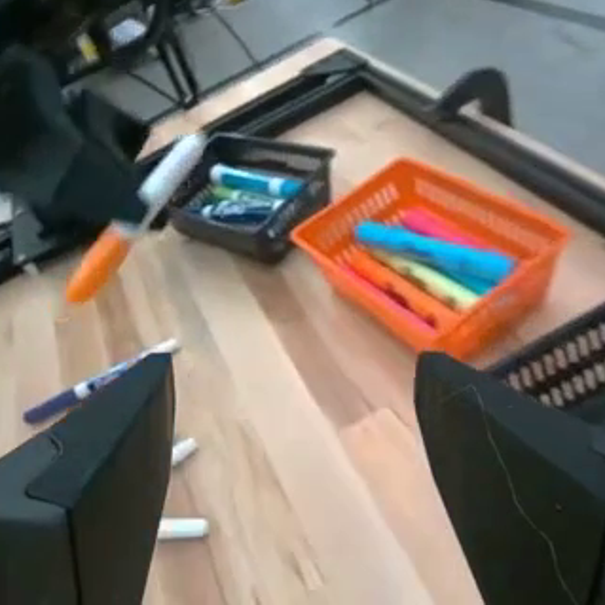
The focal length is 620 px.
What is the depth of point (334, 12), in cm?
312.7
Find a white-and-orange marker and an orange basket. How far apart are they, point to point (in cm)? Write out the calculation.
White-and-orange marker: at (101, 264), depth ~ 25.1 cm
Orange basket: at (408, 184), depth ~ 47.2 cm
Difference in the image plane ~ 19.7 cm
Depth difference = 47.2 - 25.1 = 22.1 cm
Straight-line distance = sqrt(difference in the image plane**2 + depth difference**2) = sqrt(19.7**2 + 22.1**2) = 29.6 cm
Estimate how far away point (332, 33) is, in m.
2.971
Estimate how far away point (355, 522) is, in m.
0.338
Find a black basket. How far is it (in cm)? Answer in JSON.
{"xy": [264, 156], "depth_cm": 58.3}
